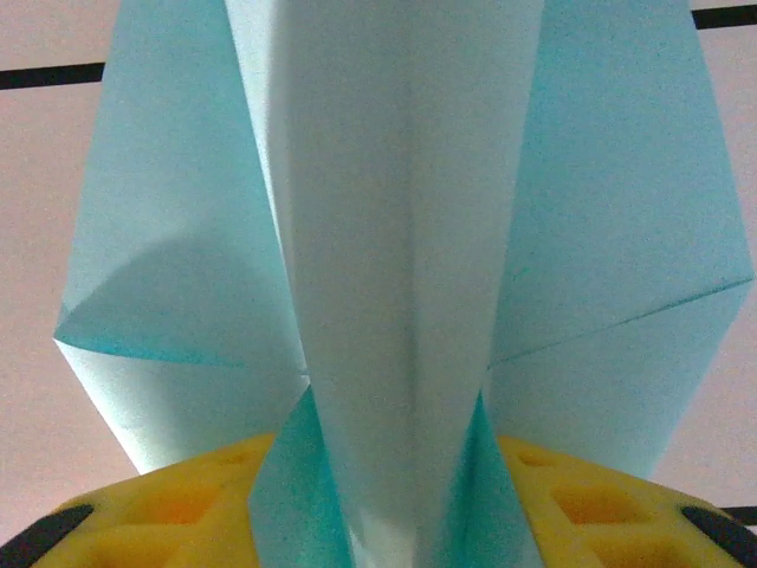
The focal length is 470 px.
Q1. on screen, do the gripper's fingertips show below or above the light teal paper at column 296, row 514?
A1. above

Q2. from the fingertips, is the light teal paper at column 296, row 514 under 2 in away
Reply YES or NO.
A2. YES

